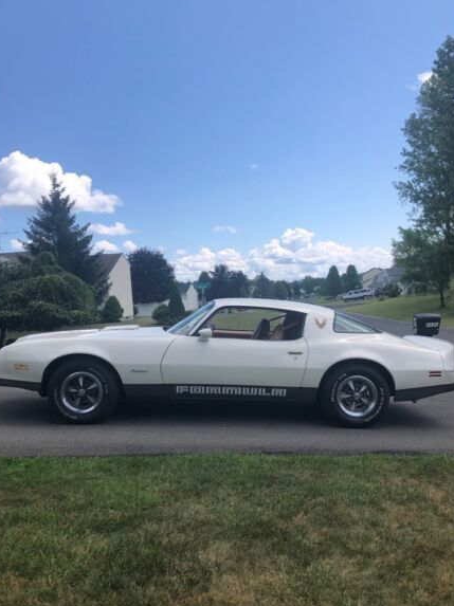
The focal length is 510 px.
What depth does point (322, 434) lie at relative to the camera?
5393 mm

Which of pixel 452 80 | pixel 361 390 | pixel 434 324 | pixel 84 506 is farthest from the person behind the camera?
pixel 452 80

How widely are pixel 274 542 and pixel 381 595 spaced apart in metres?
0.66

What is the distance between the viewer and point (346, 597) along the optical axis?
2341 mm

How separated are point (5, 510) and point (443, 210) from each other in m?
40.8

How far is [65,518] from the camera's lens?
9.97 feet

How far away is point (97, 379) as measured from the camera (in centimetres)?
554

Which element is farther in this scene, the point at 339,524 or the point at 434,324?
the point at 434,324

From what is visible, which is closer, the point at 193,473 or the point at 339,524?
the point at 339,524

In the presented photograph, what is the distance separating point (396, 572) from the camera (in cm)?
256

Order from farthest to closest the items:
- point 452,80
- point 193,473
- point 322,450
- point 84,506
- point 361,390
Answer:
point 452,80 → point 361,390 → point 322,450 → point 193,473 → point 84,506

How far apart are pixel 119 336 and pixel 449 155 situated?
1483 inches

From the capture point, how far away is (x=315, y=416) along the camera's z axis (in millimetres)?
6221

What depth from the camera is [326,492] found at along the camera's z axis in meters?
3.57

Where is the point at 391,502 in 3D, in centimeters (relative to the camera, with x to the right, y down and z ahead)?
(110, 134, 343)

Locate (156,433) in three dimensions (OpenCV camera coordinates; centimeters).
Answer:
(-73, 134, 528)

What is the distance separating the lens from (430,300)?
47795 mm

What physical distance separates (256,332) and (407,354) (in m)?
1.73

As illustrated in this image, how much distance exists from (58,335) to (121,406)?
1.23 meters

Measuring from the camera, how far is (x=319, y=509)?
3292 millimetres

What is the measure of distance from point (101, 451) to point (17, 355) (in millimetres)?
1667

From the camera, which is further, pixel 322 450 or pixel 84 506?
pixel 322 450

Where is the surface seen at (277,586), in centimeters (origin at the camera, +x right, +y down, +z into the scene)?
(24, 133, 242)
